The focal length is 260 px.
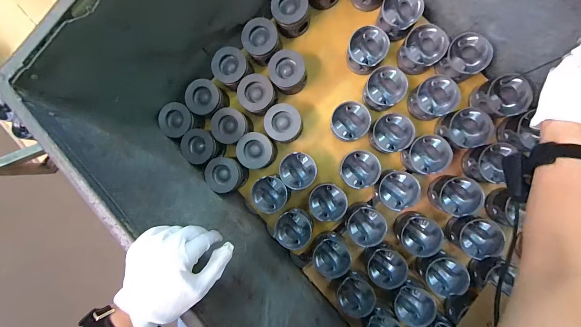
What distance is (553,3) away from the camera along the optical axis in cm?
42.0

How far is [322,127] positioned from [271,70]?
18.9cm

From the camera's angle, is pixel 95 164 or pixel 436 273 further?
pixel 436 273

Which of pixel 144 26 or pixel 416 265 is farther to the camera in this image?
pixel 416 265

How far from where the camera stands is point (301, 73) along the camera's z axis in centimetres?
63.2

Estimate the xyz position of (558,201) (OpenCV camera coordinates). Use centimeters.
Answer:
(31.1, 4.5, 30.3)

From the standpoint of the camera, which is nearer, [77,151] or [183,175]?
[77,151]

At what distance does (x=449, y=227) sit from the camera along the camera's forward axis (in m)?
0.636

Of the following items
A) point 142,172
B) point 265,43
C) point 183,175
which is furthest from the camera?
point 265,43

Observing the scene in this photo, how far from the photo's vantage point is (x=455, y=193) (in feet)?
2.019

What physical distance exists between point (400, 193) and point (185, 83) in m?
0.597

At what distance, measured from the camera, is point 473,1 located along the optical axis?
532 mm

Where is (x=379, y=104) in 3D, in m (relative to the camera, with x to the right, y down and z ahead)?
(0.206, -0.137, 0.604)

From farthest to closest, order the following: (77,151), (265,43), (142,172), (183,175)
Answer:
1. (265,43)
2. (183,175)
3. (142,172)
4. (77,151)

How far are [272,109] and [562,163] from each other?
50.4 centimetres

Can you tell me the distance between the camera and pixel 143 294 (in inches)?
12.00

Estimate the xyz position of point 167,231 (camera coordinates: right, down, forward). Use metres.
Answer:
(-0.162, 0.090, 0.343)

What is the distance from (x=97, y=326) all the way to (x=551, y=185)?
54.5 cm

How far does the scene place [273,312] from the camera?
46.0cm

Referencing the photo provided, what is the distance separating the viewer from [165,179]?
0.496m

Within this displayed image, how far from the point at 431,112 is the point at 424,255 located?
0.332 metres

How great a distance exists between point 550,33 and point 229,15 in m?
0.656

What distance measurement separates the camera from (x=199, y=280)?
0.320 metres
